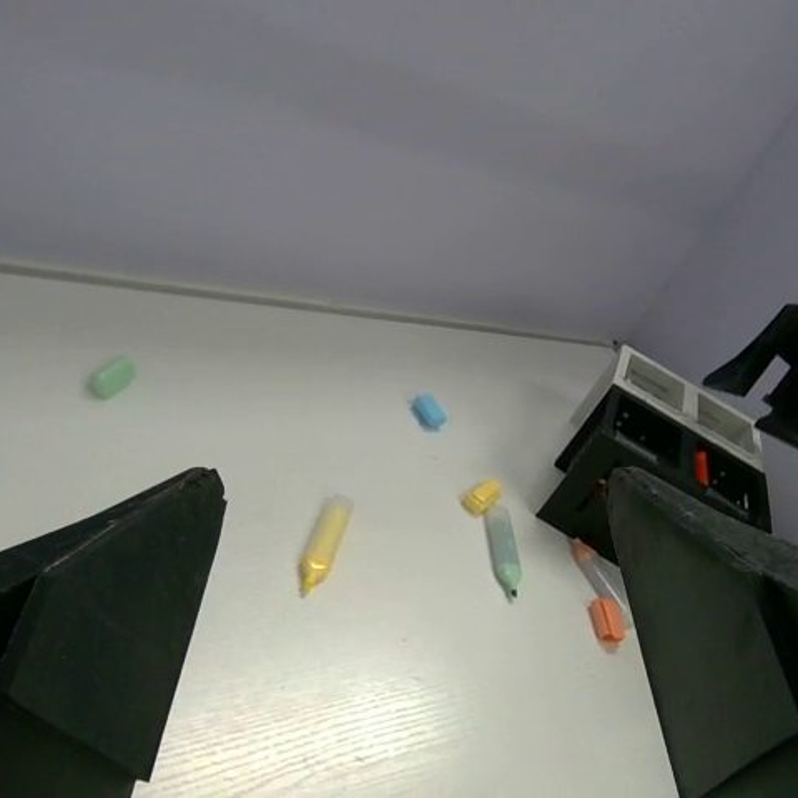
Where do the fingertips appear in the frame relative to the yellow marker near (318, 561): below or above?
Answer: above
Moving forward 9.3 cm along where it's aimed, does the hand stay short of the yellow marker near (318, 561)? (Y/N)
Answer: Y
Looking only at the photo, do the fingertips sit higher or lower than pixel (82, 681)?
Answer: higher
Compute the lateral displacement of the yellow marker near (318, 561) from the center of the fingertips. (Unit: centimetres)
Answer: left: 8.9 cm
